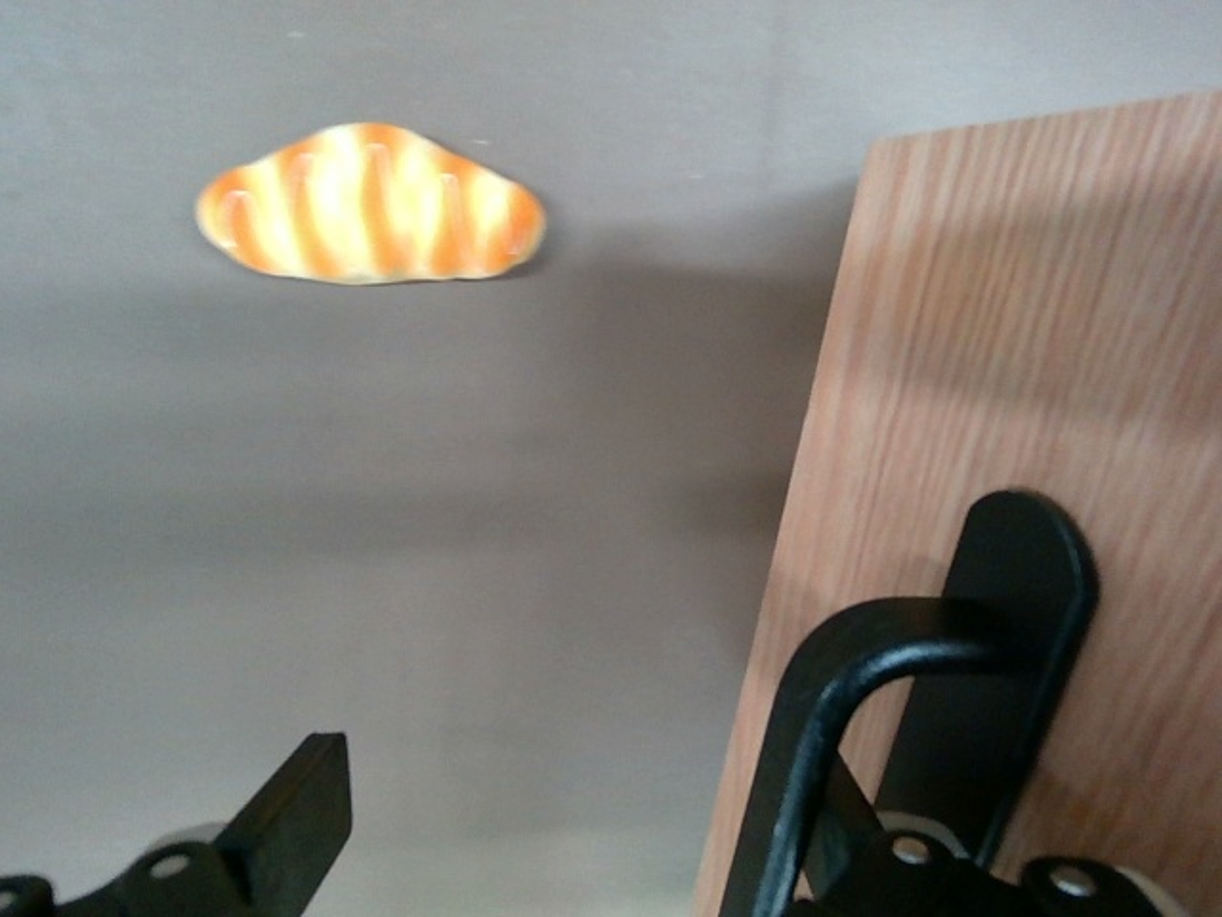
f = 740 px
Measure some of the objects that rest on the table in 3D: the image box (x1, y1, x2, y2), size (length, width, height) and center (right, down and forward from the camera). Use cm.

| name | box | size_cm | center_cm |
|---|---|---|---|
| toy bread loaf | [197, 122, 546, 285] | [13.6, 5.9, 3.7] | [-9.7, -10.5, 30.9] |

